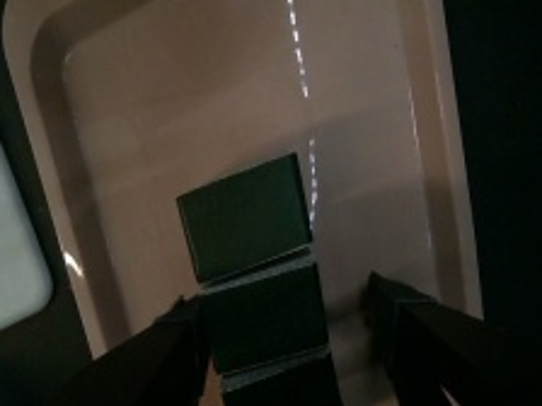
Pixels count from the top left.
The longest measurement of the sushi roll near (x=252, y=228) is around four centimetres.
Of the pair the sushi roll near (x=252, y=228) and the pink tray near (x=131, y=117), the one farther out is the pink tray.
